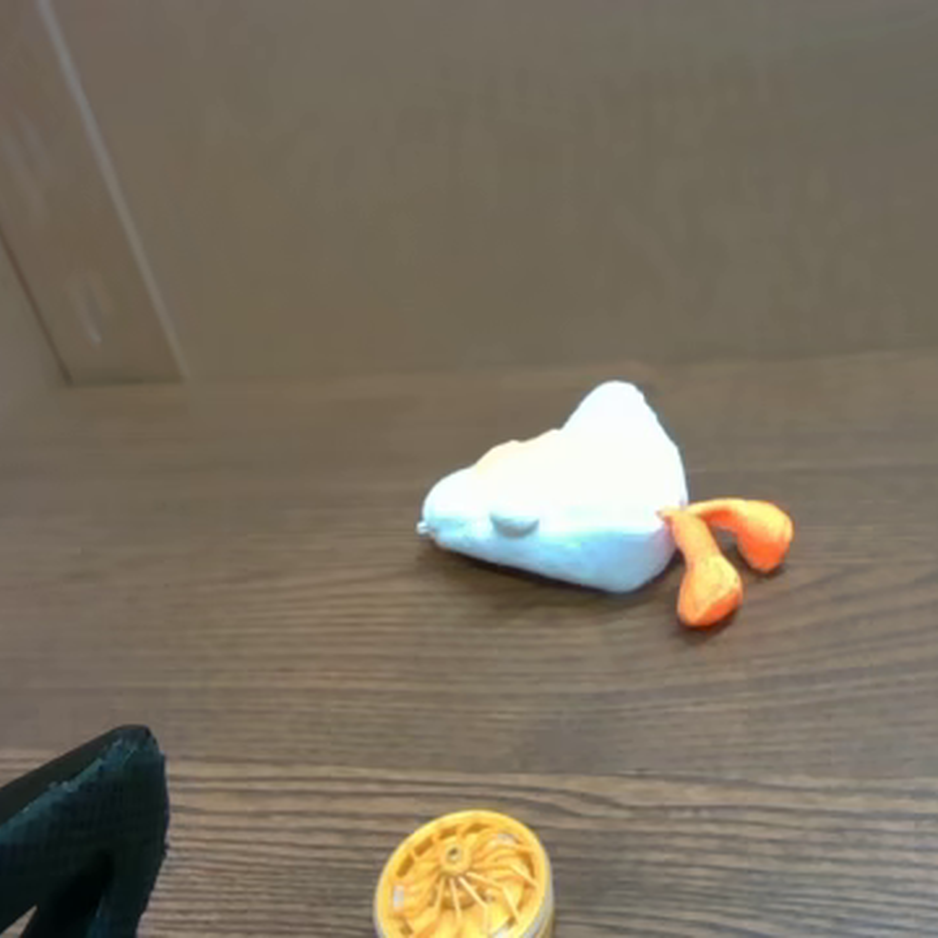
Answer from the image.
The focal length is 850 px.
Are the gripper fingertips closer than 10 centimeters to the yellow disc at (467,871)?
No.
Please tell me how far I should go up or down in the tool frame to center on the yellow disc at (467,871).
Down by 14.1 centimeters.
